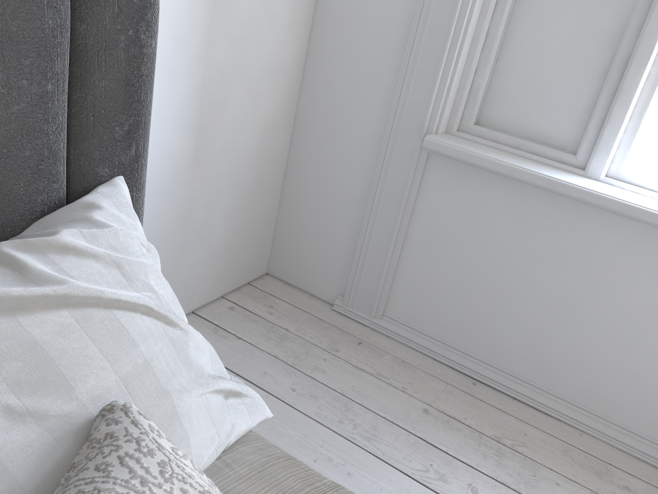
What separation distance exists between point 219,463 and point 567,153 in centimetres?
157

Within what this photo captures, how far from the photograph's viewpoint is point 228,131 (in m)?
1.96

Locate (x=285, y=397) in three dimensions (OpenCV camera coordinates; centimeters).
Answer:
(-14, 49, 184)

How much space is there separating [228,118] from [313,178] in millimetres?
506

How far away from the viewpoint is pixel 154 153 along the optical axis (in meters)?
1.69

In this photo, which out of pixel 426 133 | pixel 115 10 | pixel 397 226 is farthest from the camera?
pixel 397 226

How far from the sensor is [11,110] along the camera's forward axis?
2.39ft

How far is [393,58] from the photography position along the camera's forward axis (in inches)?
79.7

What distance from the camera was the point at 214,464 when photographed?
34.0 inches

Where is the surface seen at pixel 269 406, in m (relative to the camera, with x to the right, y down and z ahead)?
(-0.19, 0.51, 1.78)

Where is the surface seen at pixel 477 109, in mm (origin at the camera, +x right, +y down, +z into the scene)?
(529, -483, 2025)

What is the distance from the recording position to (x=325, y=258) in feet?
7.87

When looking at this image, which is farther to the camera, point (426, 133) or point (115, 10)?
point (426, 133)

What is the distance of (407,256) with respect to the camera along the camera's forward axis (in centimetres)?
220

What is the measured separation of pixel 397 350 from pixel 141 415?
166cm

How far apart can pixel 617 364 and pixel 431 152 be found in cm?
95

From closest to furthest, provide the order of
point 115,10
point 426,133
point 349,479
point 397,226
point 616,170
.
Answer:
point 115,10
point 349,479
point 616,170
point 426,133
point 397,226

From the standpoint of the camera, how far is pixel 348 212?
2.28 meters

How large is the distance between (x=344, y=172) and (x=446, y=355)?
0.81 meters

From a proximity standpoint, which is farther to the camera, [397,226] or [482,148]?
[397,226]

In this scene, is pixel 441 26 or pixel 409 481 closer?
pixel 409 481

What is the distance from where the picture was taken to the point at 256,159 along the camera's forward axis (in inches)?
85.3

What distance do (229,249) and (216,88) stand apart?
67cm
